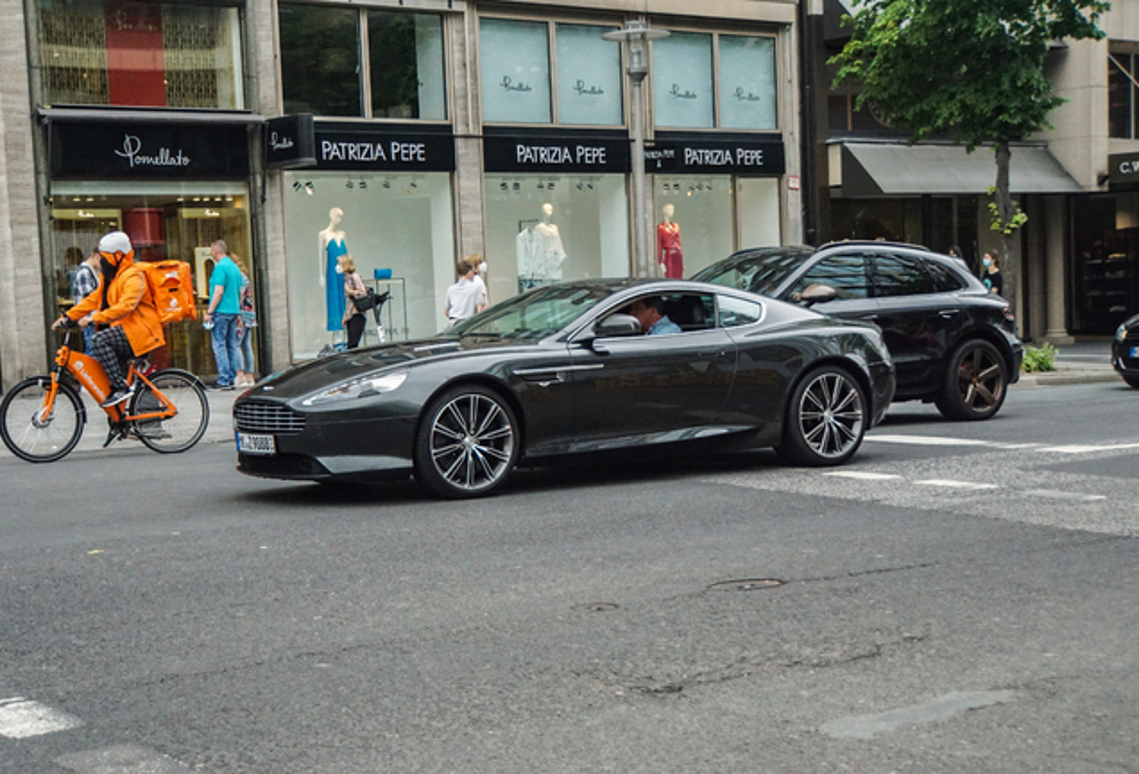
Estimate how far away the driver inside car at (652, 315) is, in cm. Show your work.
Opposite edges: (642, 298), (666, 334)
True size ~ 30.0 cm
Size in the image = sqrt((666 - 642)**2 + (334 - 298)**2) = 43 px
Focal length ~ 1490 px
Distance = focal length * true size / size in the image = 1490 * 30.0 / 43 = 1039.5 cm
